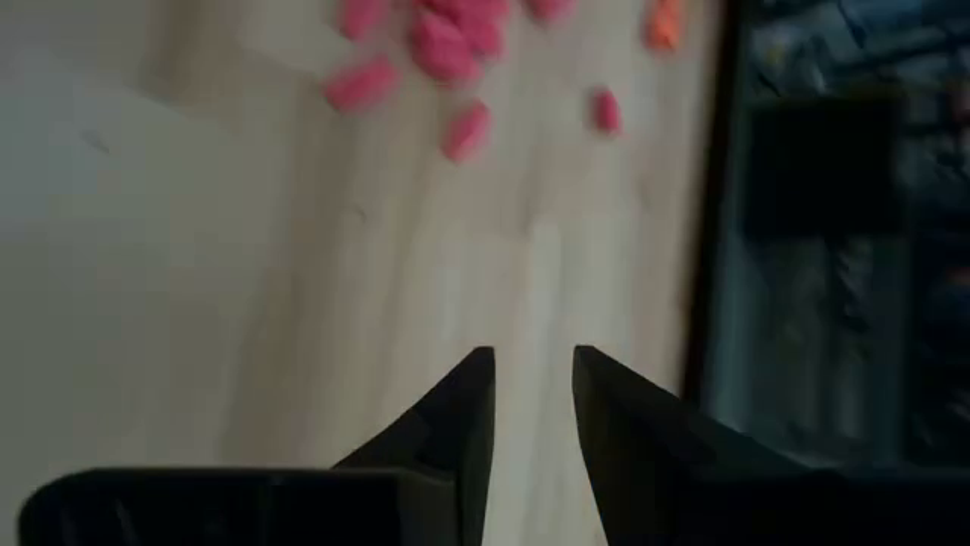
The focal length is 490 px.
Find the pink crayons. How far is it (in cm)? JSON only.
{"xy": [440, 55], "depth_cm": 19.6}
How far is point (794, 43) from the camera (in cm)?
247.3
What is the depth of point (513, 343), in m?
0.23
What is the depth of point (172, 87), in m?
0.14
